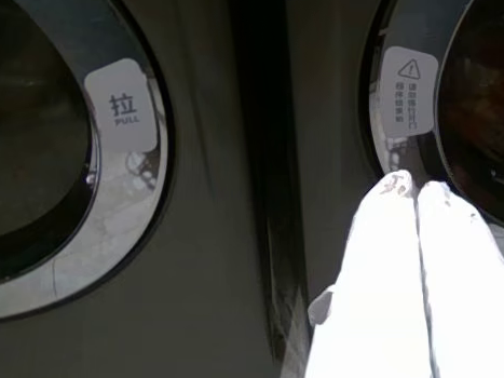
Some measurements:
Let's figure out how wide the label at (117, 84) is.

It measures about 0.056 meters.

